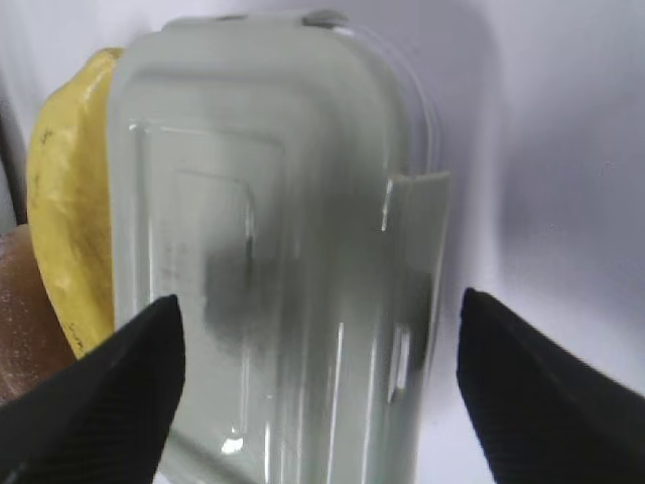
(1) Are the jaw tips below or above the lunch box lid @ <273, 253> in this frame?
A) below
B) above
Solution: A)
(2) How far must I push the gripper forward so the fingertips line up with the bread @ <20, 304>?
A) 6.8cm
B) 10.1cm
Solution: B)
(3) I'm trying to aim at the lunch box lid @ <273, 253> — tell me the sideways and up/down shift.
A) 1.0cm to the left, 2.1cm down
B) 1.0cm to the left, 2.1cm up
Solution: B)
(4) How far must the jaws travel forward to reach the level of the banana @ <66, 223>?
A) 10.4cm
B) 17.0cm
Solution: A)
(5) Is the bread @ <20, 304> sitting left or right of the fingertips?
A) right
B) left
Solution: B)
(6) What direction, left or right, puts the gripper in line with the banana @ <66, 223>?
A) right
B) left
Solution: B)
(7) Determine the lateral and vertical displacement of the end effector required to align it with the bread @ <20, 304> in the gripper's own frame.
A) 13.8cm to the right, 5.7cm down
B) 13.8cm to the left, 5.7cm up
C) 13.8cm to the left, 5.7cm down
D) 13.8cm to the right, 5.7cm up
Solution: C)
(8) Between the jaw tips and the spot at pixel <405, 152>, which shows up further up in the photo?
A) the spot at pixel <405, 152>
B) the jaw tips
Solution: A)
